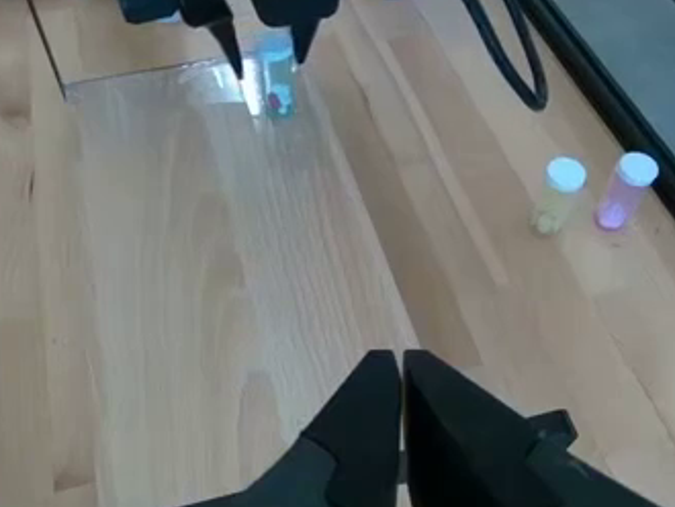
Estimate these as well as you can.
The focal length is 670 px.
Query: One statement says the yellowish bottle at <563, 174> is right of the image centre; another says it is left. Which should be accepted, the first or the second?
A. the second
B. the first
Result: B
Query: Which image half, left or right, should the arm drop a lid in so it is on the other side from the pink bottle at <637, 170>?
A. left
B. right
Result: A
